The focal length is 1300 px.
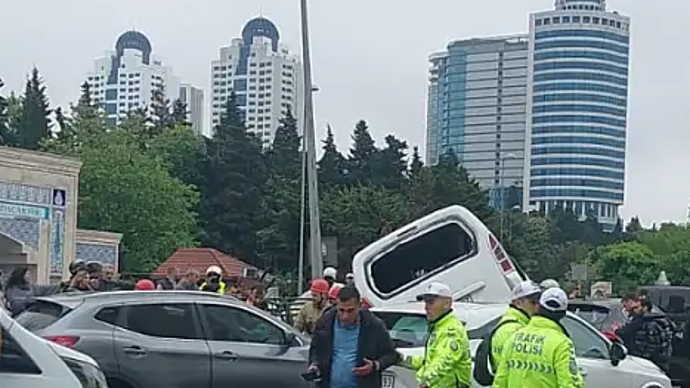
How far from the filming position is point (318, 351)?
9218mm

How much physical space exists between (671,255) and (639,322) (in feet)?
177

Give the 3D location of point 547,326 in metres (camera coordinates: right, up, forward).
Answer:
(1.26, -0.83, 8.03)

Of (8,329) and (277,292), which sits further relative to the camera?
(277,292)

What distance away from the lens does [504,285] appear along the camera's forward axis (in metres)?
15.9

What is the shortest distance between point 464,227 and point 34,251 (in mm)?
26574

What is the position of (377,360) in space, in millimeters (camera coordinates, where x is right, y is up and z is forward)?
(227, -1166, 9051)

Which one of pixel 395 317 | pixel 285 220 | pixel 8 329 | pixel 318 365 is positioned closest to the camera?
pixel 8 329

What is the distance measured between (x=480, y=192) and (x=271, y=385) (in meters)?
46.4

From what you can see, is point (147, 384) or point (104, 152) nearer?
point (147, 384)

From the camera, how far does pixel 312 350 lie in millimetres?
9259

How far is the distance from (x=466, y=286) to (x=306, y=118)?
912cm

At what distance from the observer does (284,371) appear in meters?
12.6

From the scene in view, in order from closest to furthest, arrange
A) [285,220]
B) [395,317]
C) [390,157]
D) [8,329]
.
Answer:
[8,329], [395,317], [285,220], [390,157]

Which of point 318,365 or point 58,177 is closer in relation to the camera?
point 318,365

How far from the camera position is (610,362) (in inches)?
469

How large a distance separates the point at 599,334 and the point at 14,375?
6.52m

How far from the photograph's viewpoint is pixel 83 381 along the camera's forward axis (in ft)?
26.8

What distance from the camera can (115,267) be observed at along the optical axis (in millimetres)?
45076

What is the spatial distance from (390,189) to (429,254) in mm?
47478

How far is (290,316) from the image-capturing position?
24677 millimetres

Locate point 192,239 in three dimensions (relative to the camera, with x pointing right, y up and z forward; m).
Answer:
(-8.23, -2.52, 71.30)

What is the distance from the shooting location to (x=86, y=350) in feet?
38.3
